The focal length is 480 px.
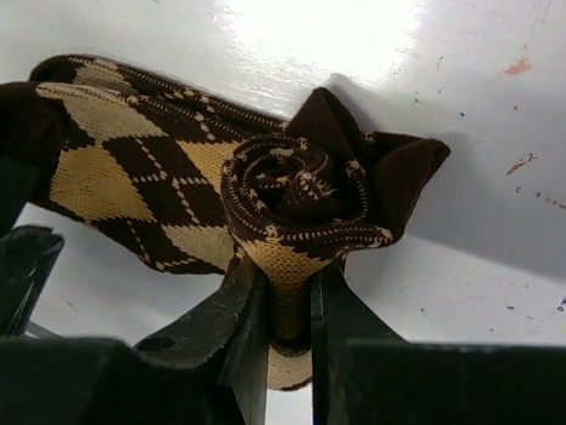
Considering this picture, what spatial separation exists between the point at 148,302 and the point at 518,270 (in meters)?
0.185

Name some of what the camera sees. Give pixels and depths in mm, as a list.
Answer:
- tight roll [301,193]: 119 mm

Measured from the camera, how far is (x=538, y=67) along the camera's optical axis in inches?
4.39

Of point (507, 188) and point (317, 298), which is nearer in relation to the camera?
point (317, 298)

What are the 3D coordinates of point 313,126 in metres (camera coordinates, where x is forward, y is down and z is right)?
(0.137, -0.025, 0.009)

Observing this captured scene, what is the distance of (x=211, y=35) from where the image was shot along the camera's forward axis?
0.148 metres

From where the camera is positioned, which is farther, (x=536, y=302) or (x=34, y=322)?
(x=34, y=322)

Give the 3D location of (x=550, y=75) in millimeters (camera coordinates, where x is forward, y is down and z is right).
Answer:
(111, -34, 66)

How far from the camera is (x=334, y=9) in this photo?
0.413 ft

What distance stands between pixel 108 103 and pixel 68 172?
0.141 ft

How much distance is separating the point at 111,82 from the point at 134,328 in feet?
0.529

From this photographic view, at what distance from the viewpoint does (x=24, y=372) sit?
0.034 metres

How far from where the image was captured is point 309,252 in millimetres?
112

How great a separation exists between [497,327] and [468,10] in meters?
0.108

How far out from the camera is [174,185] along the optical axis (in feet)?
0.572

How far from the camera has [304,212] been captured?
0.390 ft

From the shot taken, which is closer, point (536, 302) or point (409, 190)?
point (409, 190)

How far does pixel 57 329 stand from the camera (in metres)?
0.332
